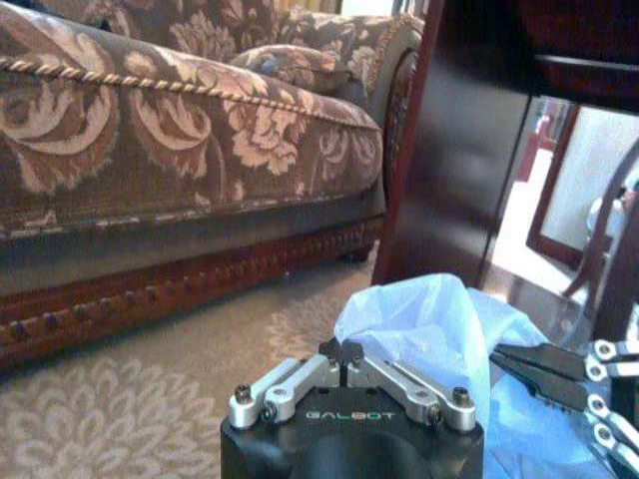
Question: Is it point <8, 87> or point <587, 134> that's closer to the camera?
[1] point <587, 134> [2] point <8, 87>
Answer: 2

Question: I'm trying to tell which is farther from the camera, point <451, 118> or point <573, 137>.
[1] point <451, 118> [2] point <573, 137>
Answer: 2

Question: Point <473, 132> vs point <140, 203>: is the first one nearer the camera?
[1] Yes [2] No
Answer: 2

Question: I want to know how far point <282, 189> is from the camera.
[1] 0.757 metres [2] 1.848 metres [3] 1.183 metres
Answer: 1

